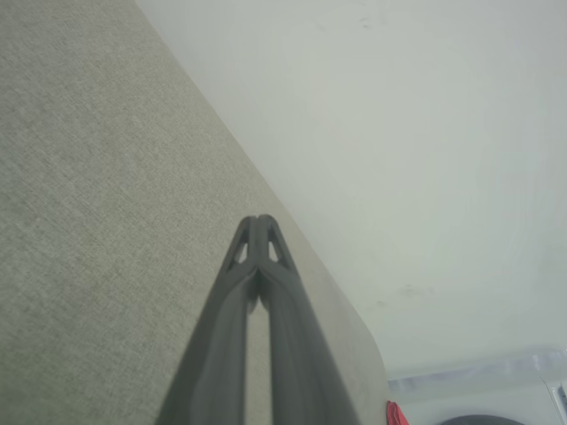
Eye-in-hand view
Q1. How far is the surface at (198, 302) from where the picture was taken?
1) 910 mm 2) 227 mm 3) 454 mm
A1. 2

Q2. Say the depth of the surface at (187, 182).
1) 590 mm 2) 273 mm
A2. 2

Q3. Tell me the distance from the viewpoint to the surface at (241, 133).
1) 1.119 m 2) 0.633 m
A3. 2

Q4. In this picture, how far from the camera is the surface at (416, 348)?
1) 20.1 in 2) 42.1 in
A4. 2

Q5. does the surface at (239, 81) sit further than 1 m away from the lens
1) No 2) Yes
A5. 1

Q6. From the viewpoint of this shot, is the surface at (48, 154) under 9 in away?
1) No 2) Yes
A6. 2

